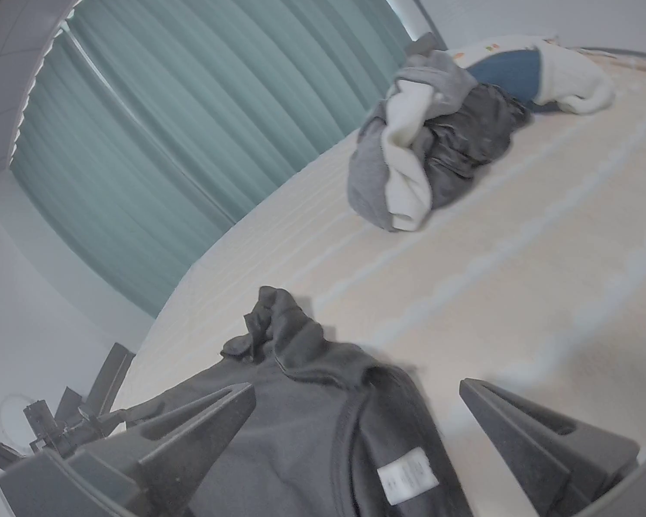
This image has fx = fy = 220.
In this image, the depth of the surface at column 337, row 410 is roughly 0.130 meters.
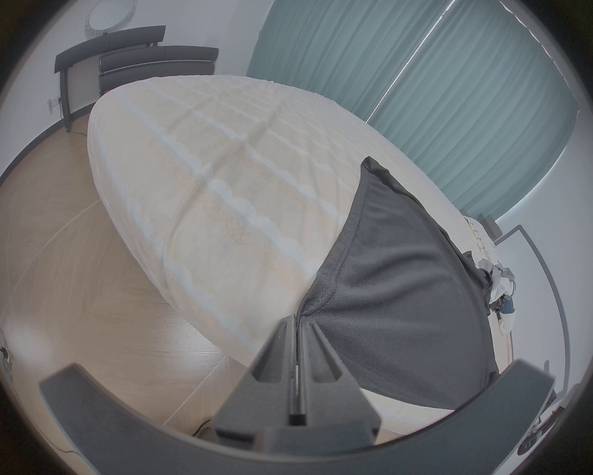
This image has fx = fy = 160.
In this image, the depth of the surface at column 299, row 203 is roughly 0.165 meters.
